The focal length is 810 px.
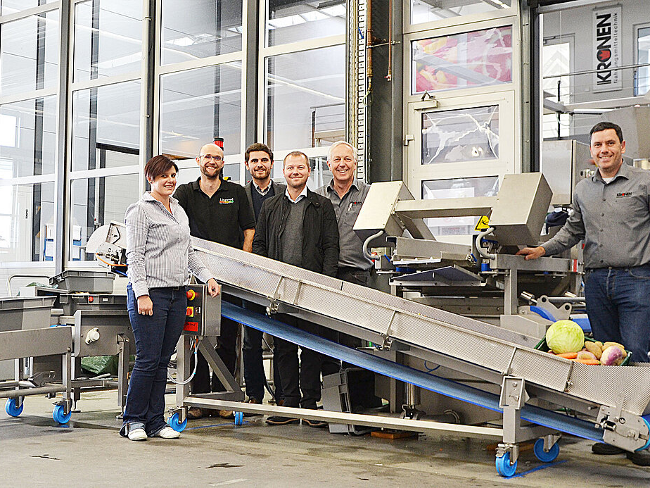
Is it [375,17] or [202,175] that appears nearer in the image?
[202,175]

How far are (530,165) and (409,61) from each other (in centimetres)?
142

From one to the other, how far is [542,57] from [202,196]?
9.88 feet

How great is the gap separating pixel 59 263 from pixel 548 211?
6029mm

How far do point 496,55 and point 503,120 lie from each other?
518 mm

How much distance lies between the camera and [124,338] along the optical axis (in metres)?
4.61

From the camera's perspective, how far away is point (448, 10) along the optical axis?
657cm

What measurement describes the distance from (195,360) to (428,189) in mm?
2902

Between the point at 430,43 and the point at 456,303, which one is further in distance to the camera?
the point at 430,43

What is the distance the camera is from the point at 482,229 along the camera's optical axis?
3703mm

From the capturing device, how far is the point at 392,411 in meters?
4.24

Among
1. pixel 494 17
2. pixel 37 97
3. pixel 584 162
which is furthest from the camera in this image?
pixel 37 97

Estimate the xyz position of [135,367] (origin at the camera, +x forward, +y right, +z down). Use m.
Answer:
(3.95, -0.92, 0.60)

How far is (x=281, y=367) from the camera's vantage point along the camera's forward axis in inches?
177

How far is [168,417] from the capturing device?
14.1ft

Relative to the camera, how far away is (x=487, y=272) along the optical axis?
12.0 feet

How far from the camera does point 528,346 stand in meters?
3.28

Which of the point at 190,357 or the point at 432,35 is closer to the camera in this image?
the point at 190,357

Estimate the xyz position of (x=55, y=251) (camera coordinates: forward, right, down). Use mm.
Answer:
(8710, -2877, 83)

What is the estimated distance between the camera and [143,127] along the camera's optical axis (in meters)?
8.08

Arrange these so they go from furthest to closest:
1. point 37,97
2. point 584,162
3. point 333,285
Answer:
point 37,97
point 584,162
point 333,285

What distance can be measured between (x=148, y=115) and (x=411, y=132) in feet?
9.30

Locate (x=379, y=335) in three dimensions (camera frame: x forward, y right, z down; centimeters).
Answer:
(358, 24, 40)
